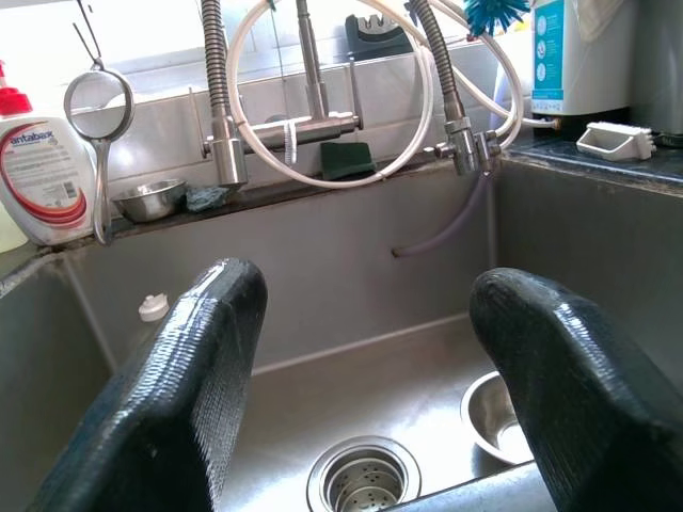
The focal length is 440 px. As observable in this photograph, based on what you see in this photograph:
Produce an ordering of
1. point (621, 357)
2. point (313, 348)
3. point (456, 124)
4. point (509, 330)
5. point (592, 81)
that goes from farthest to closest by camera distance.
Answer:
point (313, 348) → point (592, 81) → point (456, 124) → point (509, 330) → point (621, 357)

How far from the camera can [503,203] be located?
0.523 meters

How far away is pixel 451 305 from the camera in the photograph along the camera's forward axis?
59.4 centimetres

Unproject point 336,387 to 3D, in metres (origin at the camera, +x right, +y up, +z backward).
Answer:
(-0.011, -0.165, -0.517)

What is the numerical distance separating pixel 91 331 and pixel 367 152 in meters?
0.393

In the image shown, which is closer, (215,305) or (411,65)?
(215,305)

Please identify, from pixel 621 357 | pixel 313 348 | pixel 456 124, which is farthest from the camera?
pixel 313 348

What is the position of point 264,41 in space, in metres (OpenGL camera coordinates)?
(-0.097, 0.250, -0.503)

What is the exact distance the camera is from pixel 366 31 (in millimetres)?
555

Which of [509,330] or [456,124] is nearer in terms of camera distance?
[509,330]

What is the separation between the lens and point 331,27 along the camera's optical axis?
0.569 m

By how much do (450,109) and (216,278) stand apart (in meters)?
0.360

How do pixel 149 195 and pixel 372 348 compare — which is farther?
pixel 372 348

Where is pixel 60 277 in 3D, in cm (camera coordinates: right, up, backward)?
(-30.6, -2.8, -45.4)

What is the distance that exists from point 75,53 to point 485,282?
56.1 centimetres

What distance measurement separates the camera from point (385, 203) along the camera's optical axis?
0.527 m

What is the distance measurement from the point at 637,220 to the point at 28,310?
1.749ft

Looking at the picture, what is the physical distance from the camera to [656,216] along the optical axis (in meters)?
0.321

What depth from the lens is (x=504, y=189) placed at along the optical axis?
513 millimetres

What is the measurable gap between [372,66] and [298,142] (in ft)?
0.452

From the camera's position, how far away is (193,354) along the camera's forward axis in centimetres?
6.2

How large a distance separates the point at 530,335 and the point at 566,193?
1.264 feet

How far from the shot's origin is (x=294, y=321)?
552 millimetres
